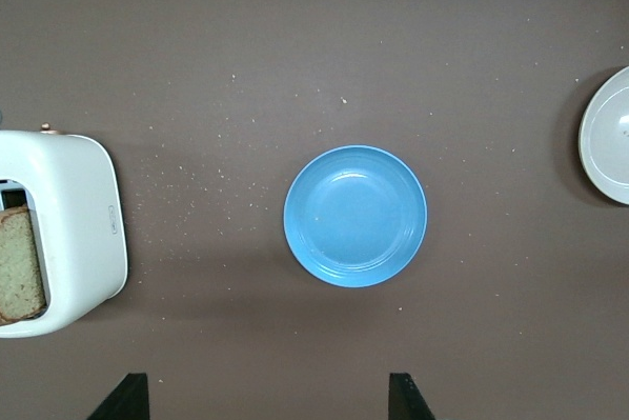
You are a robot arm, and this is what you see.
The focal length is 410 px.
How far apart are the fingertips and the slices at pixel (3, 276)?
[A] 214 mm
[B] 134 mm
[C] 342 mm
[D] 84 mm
[C]

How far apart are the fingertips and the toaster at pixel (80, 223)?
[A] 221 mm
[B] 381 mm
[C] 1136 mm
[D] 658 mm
[B]

